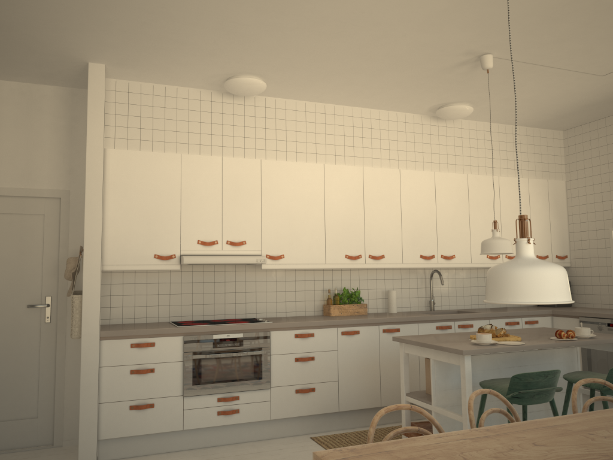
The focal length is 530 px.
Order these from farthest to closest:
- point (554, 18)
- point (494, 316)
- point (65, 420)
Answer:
1. point (494, 316)
2. point (65, 420)
3. point (554, 18)

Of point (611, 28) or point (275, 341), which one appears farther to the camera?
point (275, 341)

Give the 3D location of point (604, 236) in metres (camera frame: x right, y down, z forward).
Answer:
(3.08, 0.11, 5.48)

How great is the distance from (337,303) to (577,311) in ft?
7.67

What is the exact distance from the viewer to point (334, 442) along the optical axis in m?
4.14

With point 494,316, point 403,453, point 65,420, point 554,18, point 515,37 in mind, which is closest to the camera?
point 403,453

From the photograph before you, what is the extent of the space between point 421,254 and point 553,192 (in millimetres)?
1876

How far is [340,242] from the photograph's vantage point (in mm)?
4847

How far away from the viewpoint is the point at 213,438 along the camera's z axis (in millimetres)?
4105

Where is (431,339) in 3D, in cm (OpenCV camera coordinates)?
(85, 77, 362)

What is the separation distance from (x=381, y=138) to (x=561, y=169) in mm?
2289

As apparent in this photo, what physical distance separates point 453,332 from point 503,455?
11.3 ft

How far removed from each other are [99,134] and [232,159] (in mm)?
1099

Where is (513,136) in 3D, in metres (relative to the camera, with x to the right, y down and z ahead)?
(2.24, -0.96, 5.73)

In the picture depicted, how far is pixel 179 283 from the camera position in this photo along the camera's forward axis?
4614mm

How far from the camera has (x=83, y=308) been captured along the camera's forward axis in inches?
148

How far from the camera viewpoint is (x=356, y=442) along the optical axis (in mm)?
4131

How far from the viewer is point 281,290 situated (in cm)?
495

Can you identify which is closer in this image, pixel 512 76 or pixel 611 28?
pixel 611 28

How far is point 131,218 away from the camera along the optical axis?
165 inches

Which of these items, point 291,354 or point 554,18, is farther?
point 291,354

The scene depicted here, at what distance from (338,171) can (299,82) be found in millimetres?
920

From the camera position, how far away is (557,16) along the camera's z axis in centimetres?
332
